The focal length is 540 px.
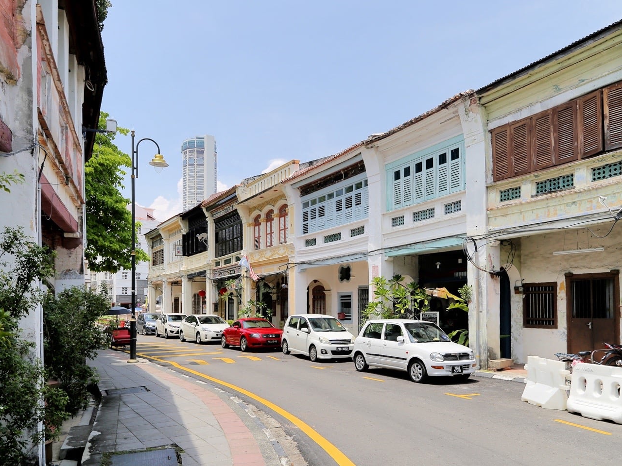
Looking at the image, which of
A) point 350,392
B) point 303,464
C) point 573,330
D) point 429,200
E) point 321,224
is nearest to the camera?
point 303,464

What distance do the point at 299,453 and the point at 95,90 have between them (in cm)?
988

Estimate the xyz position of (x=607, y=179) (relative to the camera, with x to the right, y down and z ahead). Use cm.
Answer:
(684, -124, 1223)

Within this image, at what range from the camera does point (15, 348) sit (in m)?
4.78

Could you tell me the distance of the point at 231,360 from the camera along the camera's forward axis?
19.2 meters

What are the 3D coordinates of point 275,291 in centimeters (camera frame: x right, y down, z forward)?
(-205, 334, 3098)

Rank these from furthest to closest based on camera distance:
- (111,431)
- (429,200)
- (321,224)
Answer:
(321,224) > (429,200) > (111,431)

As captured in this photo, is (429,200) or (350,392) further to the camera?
(429,200)

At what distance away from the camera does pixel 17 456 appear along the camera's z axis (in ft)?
15.5

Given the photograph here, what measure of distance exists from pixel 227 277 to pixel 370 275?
15.8 m

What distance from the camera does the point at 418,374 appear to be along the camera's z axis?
13257 millimetres

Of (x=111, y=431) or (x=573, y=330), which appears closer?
(x=111, y=431)

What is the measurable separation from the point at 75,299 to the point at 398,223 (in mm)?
12897

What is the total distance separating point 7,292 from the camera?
4463 millimetres

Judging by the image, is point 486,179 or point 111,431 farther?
point 486,179

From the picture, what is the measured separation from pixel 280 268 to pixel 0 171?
22738mm

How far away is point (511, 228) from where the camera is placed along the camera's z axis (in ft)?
48.1

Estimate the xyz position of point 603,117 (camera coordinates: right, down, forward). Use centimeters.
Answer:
(692, -273, 1256)

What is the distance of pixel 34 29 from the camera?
19.0 feet

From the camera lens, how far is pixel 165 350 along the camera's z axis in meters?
23.9

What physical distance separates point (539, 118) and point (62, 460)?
13263 millimetres

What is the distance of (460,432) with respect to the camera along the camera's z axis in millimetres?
8163

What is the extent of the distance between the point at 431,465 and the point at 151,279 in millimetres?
48121
